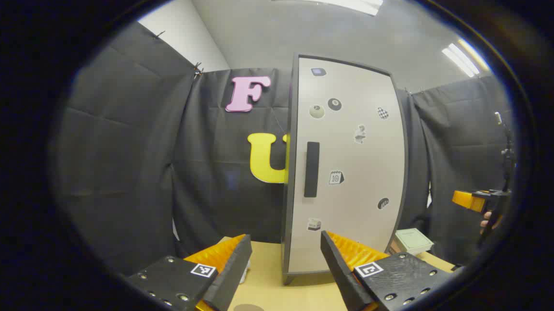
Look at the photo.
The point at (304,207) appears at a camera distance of 15.3 inches.
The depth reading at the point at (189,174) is 33.0 inches.
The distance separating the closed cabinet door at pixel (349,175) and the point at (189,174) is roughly 34.3 inches.
